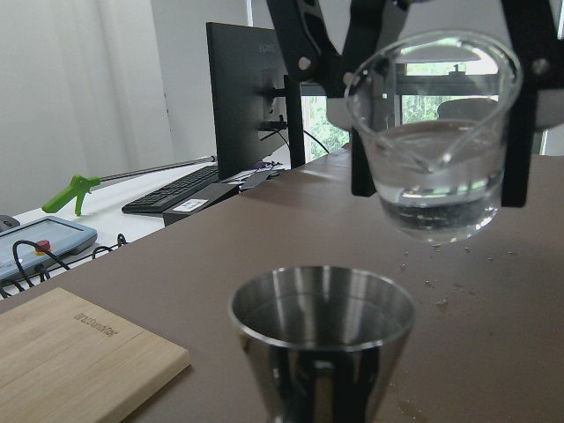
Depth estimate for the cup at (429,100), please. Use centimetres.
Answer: roughly 12.9 cm
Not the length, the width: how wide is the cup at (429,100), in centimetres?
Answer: roughly 4.8 cm
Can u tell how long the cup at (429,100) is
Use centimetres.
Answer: roughly 6.7 cm
